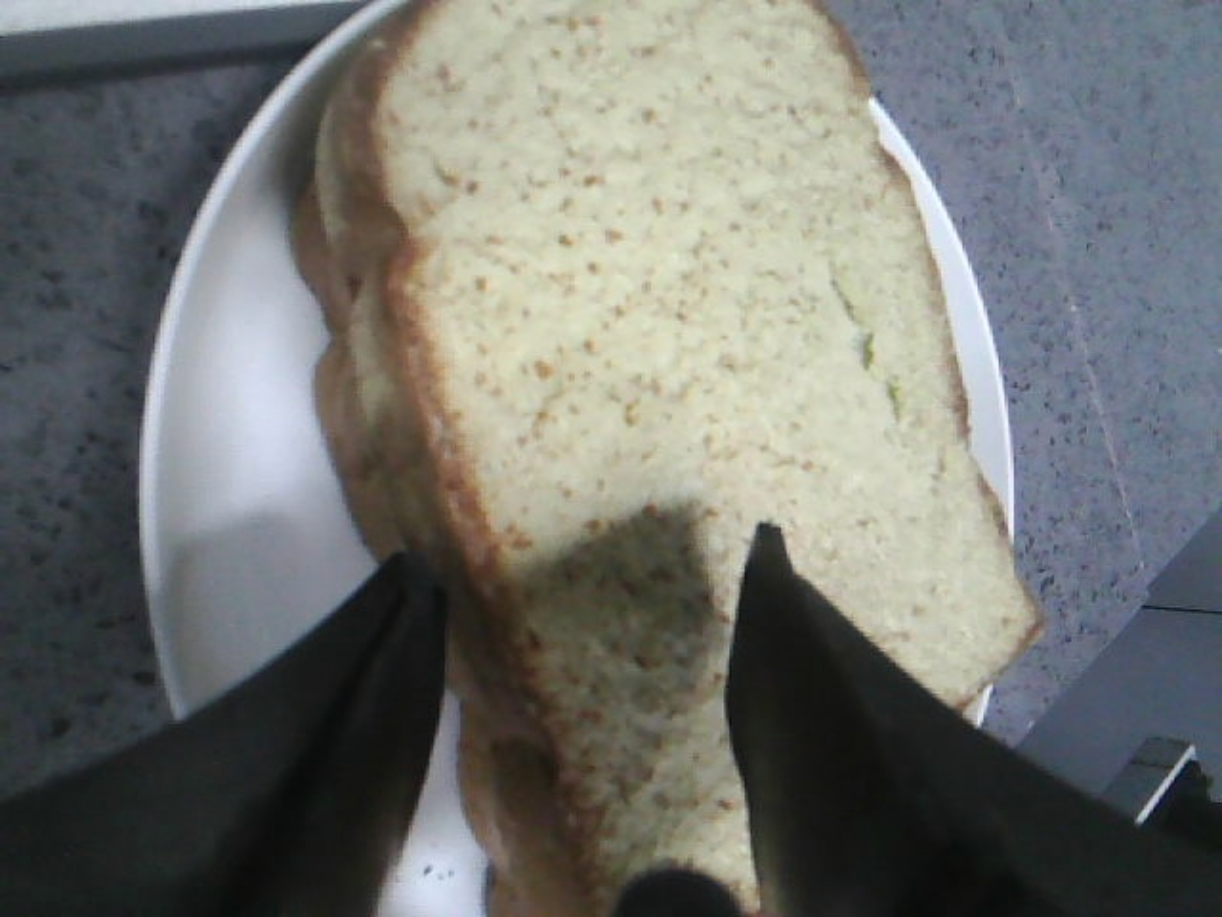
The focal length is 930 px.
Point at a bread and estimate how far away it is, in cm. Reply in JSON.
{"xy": [669, 308], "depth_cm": 13.7}
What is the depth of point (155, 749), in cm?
7.2
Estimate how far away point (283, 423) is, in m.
0.14
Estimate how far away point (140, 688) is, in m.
0.13
